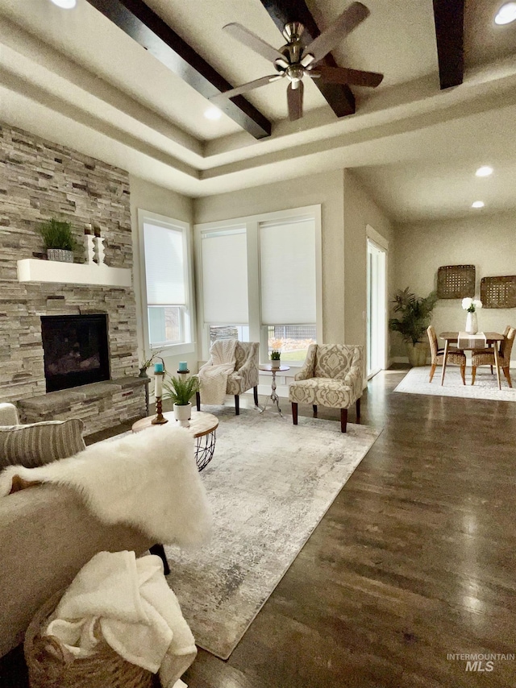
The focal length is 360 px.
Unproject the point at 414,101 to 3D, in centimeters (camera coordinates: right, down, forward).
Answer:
(142, -221, 324)

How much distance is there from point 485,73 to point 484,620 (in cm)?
379

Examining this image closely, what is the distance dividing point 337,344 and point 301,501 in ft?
7.64

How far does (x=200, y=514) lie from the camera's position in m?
1.64

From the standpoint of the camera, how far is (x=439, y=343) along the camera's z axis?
26.0 ft

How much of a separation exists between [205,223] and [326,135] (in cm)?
245

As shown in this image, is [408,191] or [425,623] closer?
[425,623]

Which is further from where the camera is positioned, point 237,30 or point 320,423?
point 320,423

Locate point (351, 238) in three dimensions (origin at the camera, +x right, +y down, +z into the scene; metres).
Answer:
(1.30, -1.47, 4.95)

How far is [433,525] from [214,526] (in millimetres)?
1308

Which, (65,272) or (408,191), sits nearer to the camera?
(65,272)

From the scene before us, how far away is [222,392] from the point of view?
4.30 m

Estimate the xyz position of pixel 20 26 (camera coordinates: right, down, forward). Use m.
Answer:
(-1.68, -2.25, 2.53)

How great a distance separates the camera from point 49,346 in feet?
12.6

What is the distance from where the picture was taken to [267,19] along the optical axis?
2.58m

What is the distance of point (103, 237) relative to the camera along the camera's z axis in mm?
4309

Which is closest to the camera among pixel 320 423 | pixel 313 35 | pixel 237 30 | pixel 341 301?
pixel 237 30

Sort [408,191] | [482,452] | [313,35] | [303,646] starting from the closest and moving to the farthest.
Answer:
[303,646] → [313,35] → [482,452] → [408,191]

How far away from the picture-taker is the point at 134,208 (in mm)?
4754

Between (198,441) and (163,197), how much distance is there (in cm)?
385

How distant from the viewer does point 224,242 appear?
5.67m

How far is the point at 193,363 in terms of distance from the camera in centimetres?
595

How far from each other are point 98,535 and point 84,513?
0.42 feet
